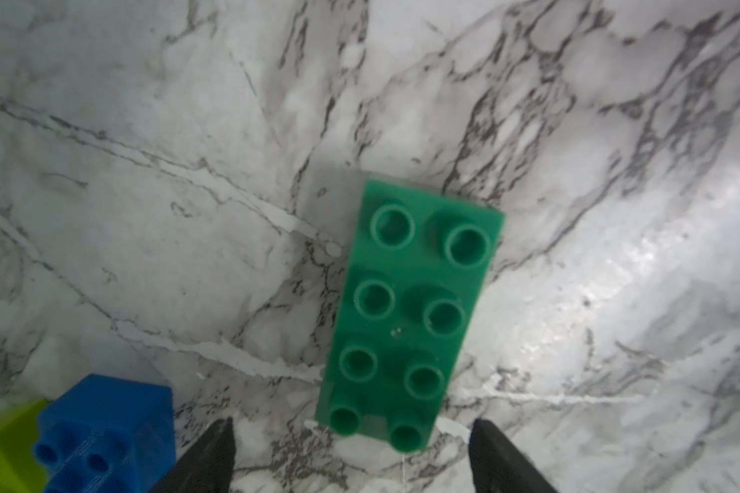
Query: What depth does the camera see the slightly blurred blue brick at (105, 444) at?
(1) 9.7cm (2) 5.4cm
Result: (1) 9.7cm
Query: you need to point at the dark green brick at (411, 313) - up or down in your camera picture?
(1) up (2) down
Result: (1) up
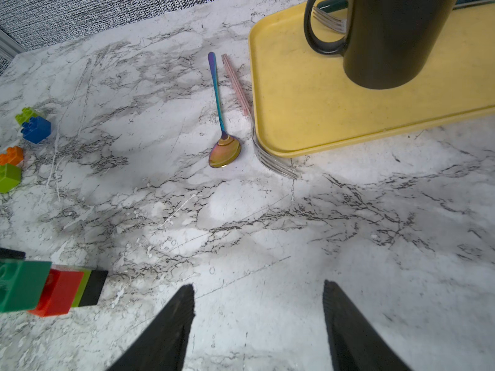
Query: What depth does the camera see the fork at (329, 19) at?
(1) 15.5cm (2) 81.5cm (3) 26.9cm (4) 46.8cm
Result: (3) 26.9cm
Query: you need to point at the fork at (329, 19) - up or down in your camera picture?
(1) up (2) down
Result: (1) up
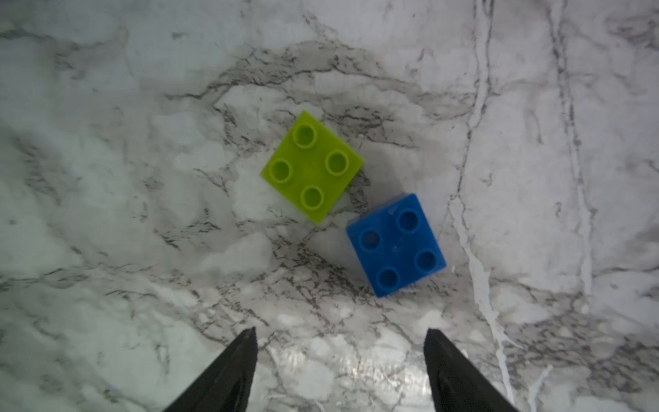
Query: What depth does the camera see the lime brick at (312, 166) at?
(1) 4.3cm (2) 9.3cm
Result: (2) 9.3cm
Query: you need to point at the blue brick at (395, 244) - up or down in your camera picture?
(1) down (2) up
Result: (2) up
